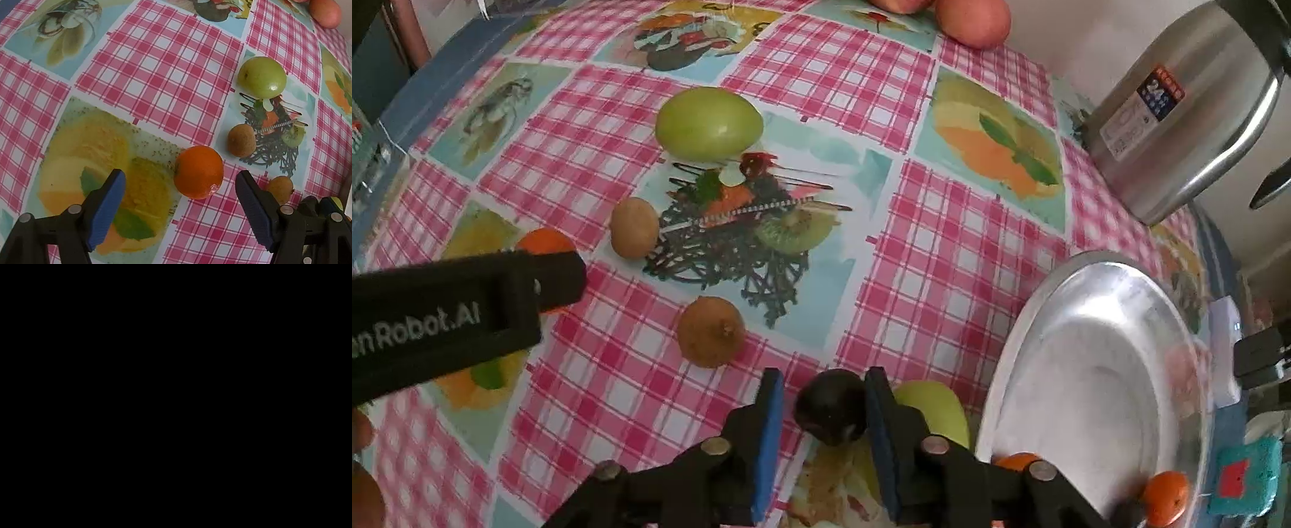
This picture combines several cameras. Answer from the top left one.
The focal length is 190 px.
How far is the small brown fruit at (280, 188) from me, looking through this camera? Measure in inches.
Around 5.2 inches
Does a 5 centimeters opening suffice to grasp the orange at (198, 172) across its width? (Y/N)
Y
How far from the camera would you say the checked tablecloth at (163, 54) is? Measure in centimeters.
Around 16.0 centimeters
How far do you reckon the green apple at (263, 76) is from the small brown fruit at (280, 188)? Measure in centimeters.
Around 9.5 centimeters
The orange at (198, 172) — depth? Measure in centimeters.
Around 11.1 centimeters
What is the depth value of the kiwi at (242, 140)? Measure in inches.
Around 5.3 inches
